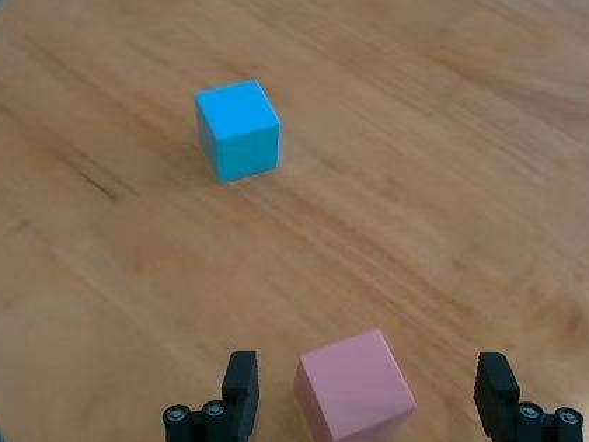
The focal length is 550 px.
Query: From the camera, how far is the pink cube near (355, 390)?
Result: around 173 mm
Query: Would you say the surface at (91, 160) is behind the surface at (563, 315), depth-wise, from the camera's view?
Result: yes
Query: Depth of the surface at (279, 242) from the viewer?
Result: around 244 mm
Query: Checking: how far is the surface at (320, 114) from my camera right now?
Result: around 293 mm
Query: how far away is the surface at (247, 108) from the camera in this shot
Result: around 248 mm
